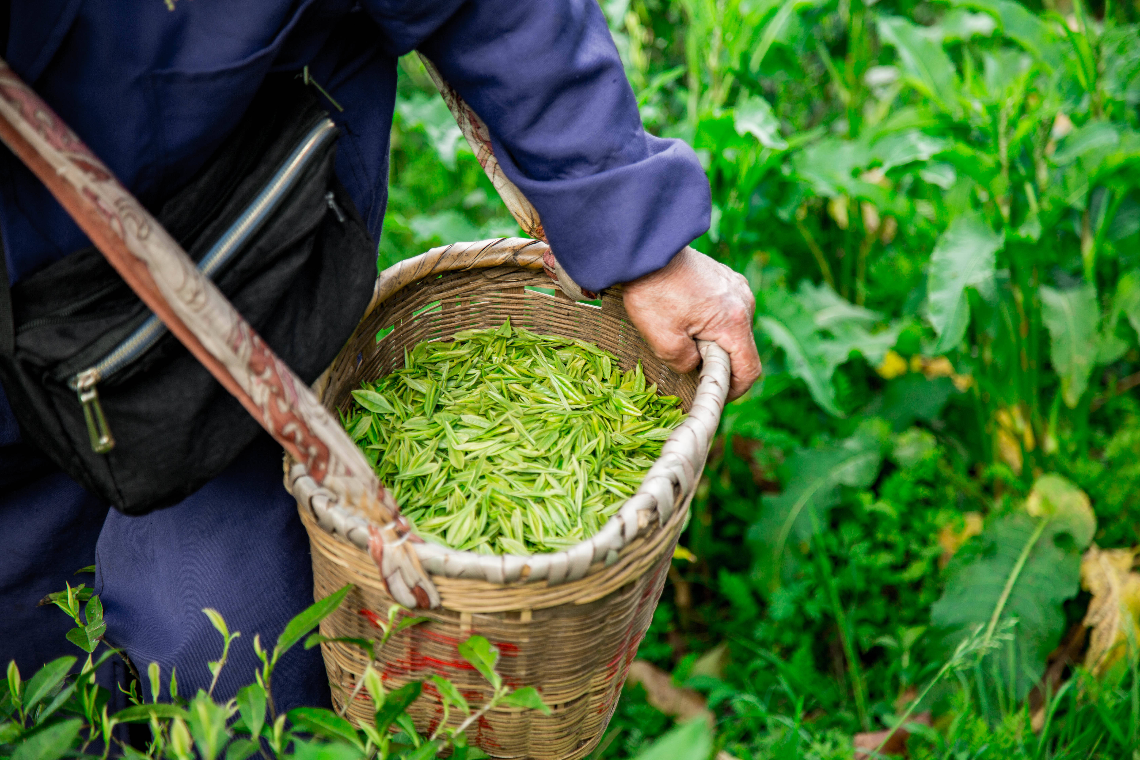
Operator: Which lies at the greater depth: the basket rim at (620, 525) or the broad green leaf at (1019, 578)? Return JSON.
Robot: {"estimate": "broad green leaf"}
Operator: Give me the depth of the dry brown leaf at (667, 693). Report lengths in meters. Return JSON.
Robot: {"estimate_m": 1.102}
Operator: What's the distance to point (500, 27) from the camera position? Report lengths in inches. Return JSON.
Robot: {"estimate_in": 26.3}
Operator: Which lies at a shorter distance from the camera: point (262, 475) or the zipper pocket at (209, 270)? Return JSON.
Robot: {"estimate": "zipper pocket at (209, 270)"}
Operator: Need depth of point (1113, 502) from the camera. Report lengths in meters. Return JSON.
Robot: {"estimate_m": 1.085}
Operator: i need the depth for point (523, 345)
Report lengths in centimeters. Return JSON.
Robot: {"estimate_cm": 88.0}
